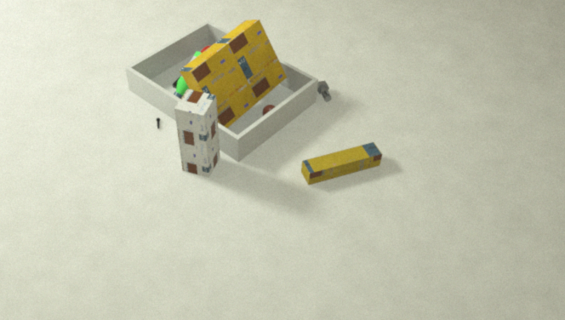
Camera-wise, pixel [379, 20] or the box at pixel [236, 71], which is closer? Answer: Looks like the box at pixel [236, 71].
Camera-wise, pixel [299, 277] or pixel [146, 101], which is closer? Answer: Looks like pixel [299, 277].
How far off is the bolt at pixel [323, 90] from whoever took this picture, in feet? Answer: 5.1 ft from the camera.
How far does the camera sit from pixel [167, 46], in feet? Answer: Looks like 5.2 ft.
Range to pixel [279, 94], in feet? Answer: Pixel [279, 94] sits about 5.1 ft away.
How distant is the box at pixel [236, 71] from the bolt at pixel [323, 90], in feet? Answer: 0.9 ft
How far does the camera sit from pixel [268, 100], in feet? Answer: 5.1 ft, roughly.
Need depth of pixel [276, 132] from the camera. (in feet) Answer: The depth is 4.8 ft.
